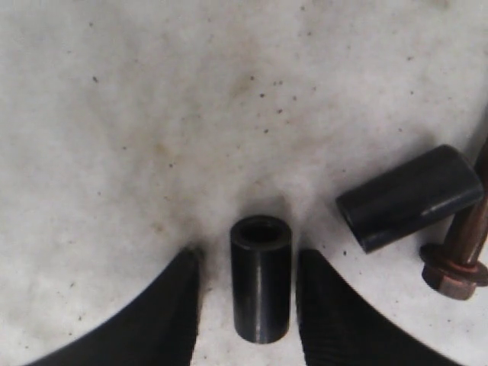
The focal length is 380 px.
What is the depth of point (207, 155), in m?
0.105
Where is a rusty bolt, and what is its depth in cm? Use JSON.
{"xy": [457, 260], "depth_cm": 11.2}
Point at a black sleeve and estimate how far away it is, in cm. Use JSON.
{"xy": [261, 278], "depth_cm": 10.3}
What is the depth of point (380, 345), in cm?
6.7
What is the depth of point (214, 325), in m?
0.131
